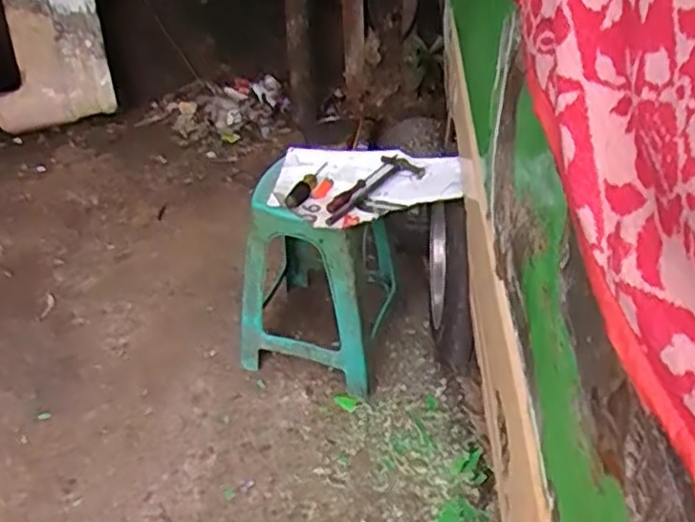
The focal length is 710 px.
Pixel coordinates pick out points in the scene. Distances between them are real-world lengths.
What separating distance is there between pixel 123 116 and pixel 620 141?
7.639 ft

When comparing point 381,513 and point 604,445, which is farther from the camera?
point 381,513

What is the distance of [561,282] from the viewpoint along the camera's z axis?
70.0 cm

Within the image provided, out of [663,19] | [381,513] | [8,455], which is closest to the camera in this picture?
[663,19]

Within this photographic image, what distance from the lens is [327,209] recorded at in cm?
139.4

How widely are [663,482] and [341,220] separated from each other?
972mm

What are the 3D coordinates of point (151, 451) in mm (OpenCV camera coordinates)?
(-418, 407, 1520)

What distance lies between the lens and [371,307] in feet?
5.90

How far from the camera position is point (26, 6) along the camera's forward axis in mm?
2186

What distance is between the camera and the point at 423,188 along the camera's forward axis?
1456 mm

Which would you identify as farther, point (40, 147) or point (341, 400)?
point (40, 147)

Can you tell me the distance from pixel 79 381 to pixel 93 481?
0.956ft

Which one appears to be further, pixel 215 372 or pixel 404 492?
pixel 215 372

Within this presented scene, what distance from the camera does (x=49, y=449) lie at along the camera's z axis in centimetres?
154.8

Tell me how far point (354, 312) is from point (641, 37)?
1035mm

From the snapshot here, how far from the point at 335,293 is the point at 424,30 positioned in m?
1.15

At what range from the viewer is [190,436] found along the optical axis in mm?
1548

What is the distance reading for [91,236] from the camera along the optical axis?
218.6 cm

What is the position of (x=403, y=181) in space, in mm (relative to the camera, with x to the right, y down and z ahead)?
(116, -164, 1466)

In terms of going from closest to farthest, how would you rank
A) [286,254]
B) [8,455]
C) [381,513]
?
1. [381,513]
2. [8,455]
3. [286,254]

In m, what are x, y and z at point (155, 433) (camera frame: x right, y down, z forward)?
(-0.419, 0.377, 1.554)

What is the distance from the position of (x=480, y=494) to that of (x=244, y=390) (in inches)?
22.44

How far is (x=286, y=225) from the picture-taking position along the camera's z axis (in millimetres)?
1431
